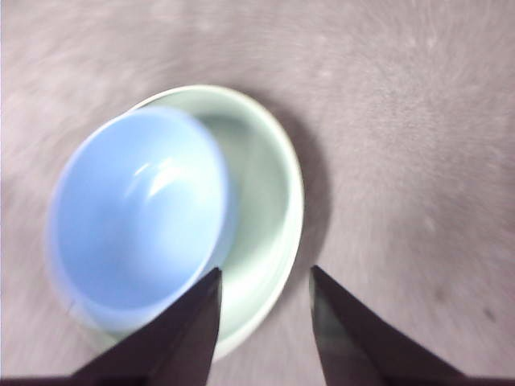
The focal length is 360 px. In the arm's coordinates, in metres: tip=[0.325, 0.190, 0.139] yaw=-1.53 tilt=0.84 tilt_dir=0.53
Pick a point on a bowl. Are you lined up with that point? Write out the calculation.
Bowl: at (136, 217)
Where the gripper would land if lowered vertically: (350, 299)
Gap right in the image ≈ -0.155 m
Gap up in the image ≈ 0.060 m
Image right, in the arm's axes = (cos(yaw), sin(yaw)) = (cos(-1.53), sin(-1.53)) = (0.041, -0.999)
Image up, in the arm's axes = (-sin(yaw), cos(yaw)) = (0.999, 0.041)
Move = gap right × image right + gap up × image up = -0.155 × (0.041, -0.999) + 0.060 × (0.999, 0.041) = (0.054, 0.157) m
Goal = tip + move = (0.325, 0.190) + (0.054, 0.157) = (0.379, 0.347) m
Length of the move = √(0.054² + 0.157²) = 0.166 m
Lined up (within 0.02 m)? 0.166 ≥ 0.02, so no
